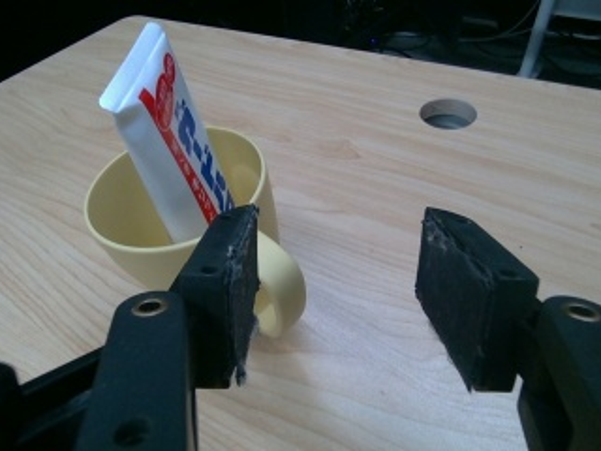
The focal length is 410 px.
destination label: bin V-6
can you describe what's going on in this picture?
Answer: a pale yellow mug sits on a light wood-grain table with a white tube with red and blue printing standing in it. two black gripper fingers reach in from the bottom, one of them in front of the mug's handle. there's a round hole in the tabletop further back, and the area behind the table is dark.
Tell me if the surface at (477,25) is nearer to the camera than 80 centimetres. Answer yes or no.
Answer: no
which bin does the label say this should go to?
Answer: it should go to bin V-6.
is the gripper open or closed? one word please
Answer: open
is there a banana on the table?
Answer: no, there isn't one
